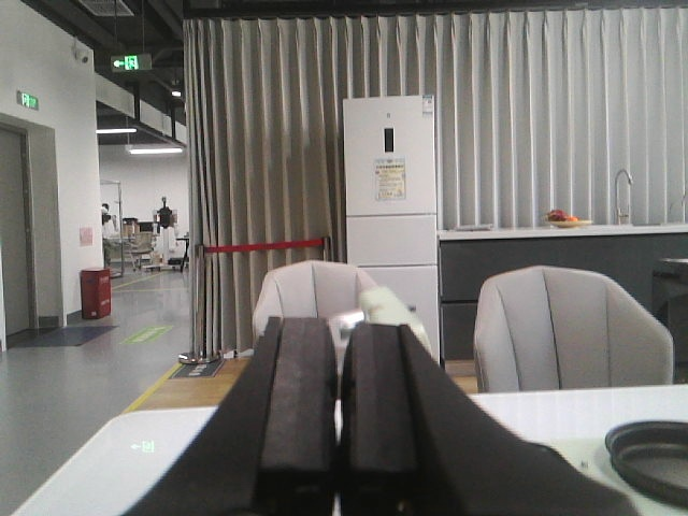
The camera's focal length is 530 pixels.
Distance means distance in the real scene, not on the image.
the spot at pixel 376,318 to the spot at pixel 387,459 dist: 345mm
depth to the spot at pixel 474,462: 71mm
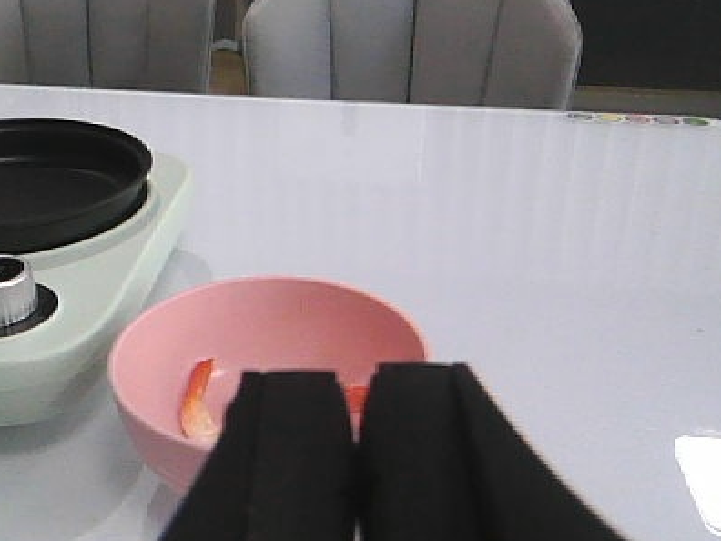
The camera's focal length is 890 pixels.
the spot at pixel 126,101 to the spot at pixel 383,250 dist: 393mm
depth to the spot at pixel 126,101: 869mm
